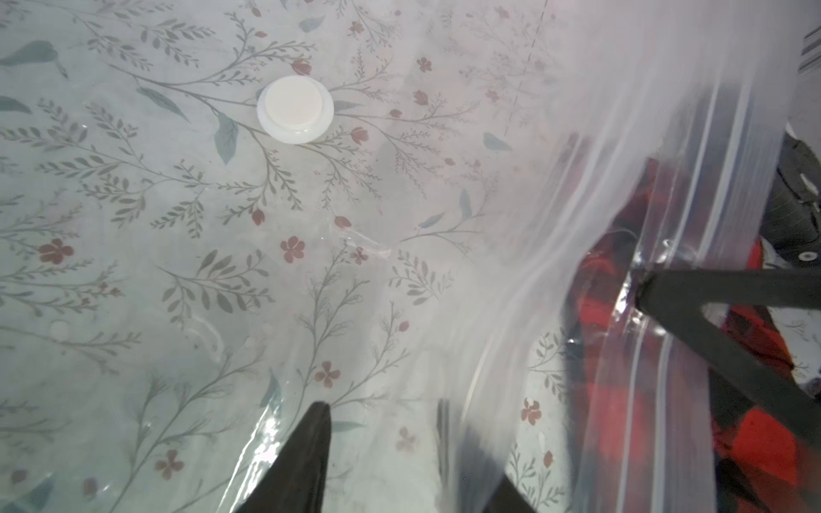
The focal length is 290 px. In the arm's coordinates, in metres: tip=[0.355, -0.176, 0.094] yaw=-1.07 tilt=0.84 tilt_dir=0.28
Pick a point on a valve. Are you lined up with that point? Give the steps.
Valve: at (295, 109)
Going straight down, the gripper lands at: (357, 392)
Gap right in the image ≈ -0.056 m
Gap up in the image ≈ 0.188 m
Image right, in the arm's axes = (cos(yaw), sin(yaw)) = (cos(-1.07), sin(-1.07)) = (0.480, -0.877)
Image up, in the arm's axes = (-sin(yaw), cos(yaw)) = (0.877, 0.480)
Move = gap right × image right + gap up × image up = -0.056 × (0.480, -0.877) + 0.188 × (0.877, 0.480) = (0.138, 0.139) m
Target = tip + move = (0.355, -0.176) + (0.138, 0.139) = (0.493, -0.037) m
Distance to move = √(0.138² + 0.139²) = 0.196 m
Lined up (within 0.02 m)? 0.196 ≥ 0.02, so no
